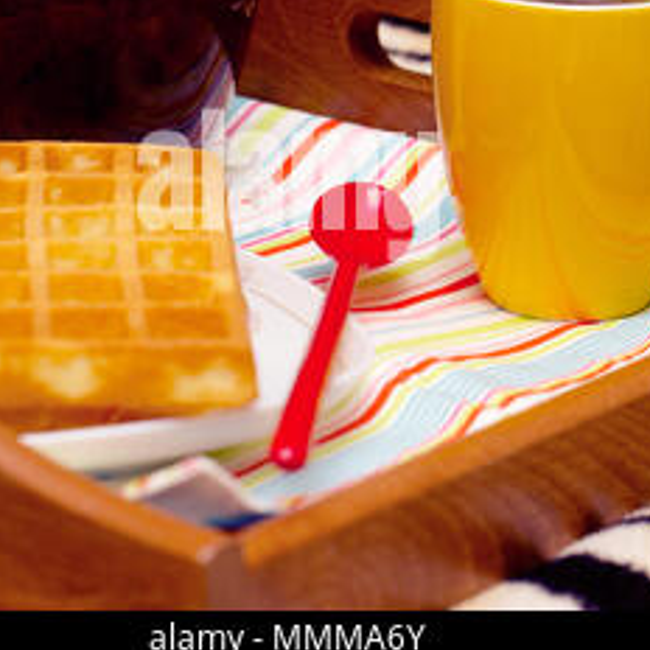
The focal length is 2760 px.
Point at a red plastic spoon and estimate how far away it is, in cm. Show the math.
Pixel: (351, 247)
Edges: (281, 466), (374, 186)
Apparent size = sqrt((374 - 281)^2 + (466 - 186)^2) = 295 px
Physical size: about 8.5 cm
Depth = focal length * physical size / apparent size = 2760 * 8.5 / 295 = 79.5 cm
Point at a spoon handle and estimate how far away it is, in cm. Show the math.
Pixel: (315, 374)
Edges: (281, 466), (351, 261)
Apparent size = sqrt((351 - 281)^2 + (466 - 261)^2) = 217 px
Physical size: about 5.4 cm
Depth = focal length * physical size / apparent size = 2760 * 5.4 / 217 = 68.7 cm
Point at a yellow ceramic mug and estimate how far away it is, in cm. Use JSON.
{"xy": [592, 110], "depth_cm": 73.7}
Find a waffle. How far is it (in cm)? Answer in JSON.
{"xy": [49, 273], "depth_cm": 71.5}
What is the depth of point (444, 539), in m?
0.66
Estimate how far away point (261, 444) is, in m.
0.70
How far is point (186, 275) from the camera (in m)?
0.72
